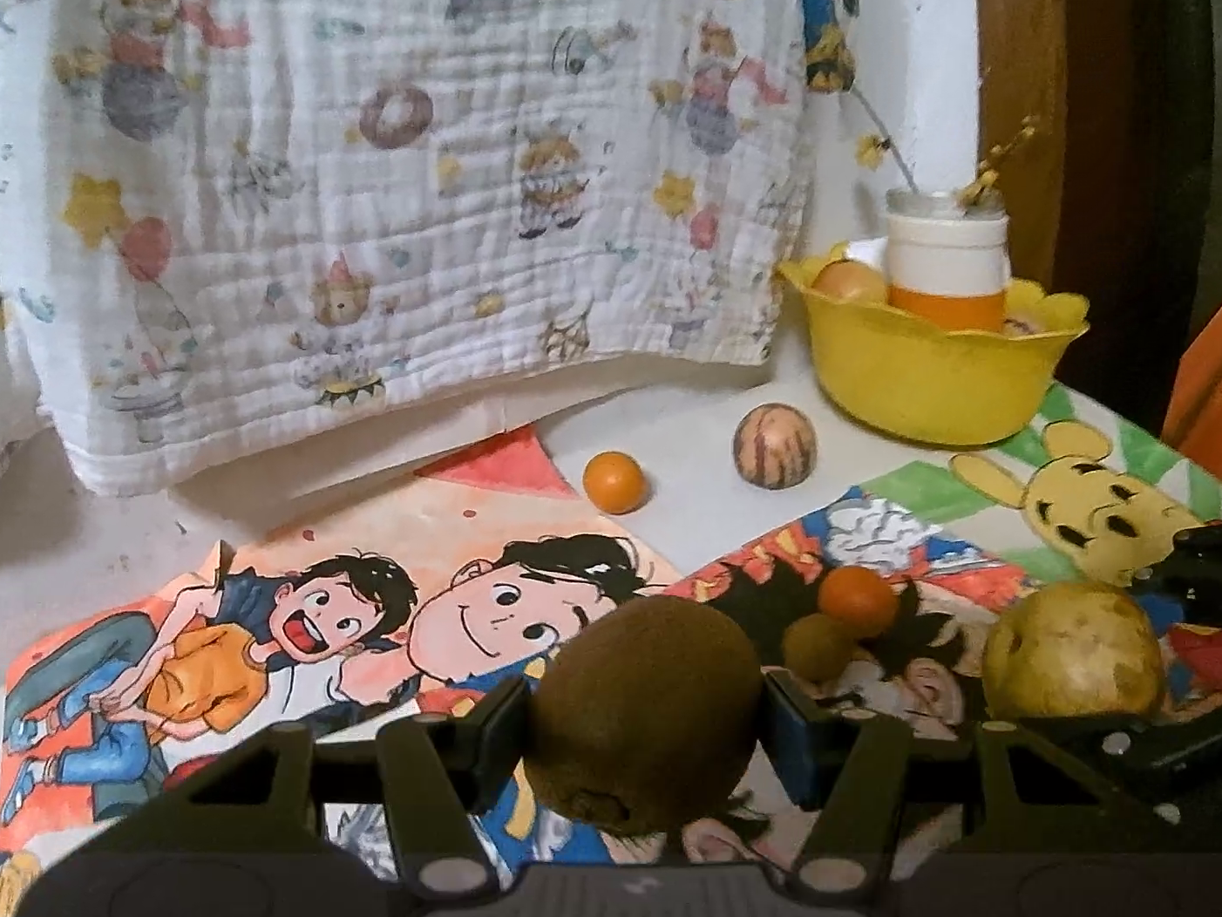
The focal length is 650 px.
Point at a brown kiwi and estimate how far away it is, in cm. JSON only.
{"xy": [644, 710], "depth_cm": 12.7}
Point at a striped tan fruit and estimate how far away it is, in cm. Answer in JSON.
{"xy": [775, 439], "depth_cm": 35.1}
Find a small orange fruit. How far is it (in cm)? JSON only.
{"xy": [615, 482], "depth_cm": 34.4}
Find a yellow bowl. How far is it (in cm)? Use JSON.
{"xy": [915, 380], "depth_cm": 35.6}
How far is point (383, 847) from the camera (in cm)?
19.3
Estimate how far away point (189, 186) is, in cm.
19.0
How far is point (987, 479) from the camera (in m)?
0.370
